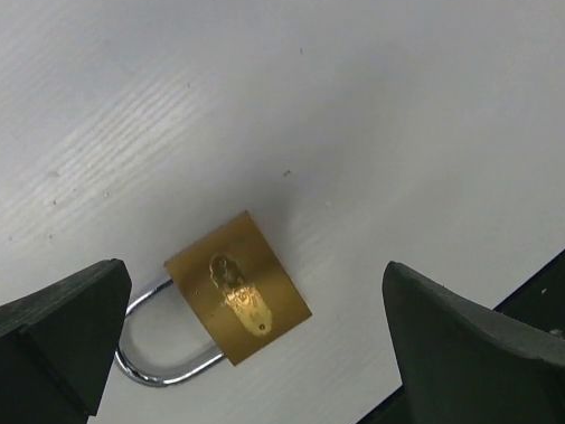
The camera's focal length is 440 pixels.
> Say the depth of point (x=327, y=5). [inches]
9.0 inches
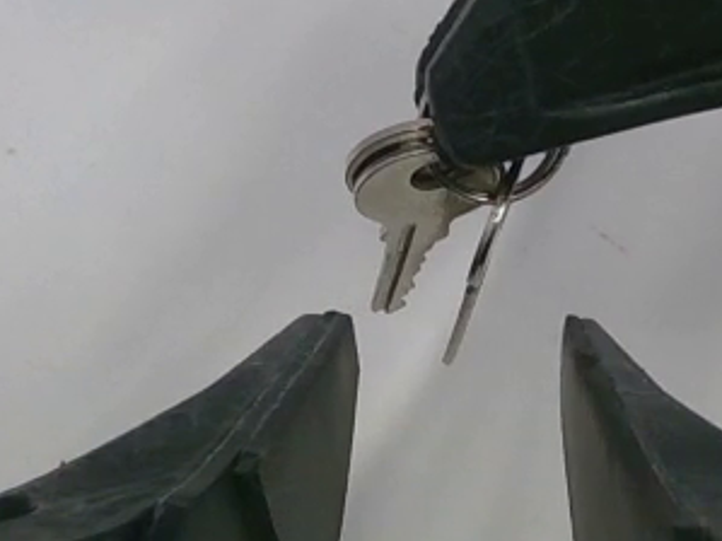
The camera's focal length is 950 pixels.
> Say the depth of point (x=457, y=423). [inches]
10.7 inches
